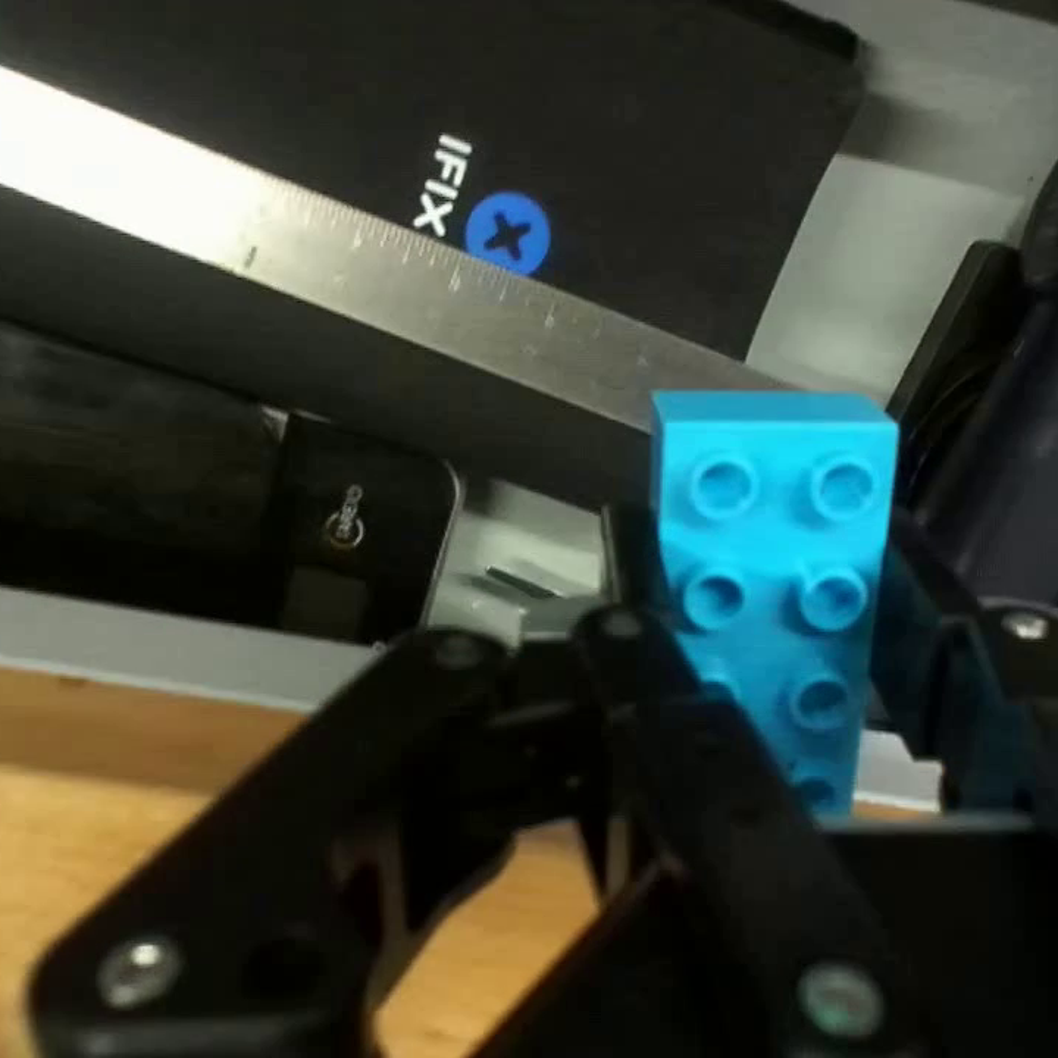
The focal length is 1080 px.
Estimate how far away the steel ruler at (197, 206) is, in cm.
27.5
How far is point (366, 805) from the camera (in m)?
0.094
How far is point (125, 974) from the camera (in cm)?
7.6
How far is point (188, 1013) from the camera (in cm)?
7.4
